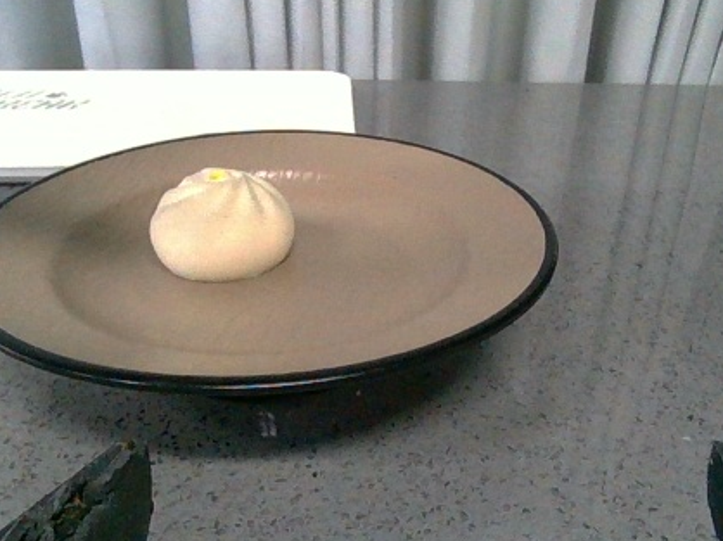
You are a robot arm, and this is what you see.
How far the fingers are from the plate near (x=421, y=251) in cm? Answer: 20.1
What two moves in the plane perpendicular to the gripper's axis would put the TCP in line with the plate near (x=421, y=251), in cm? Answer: right 1.8 and down 5.7
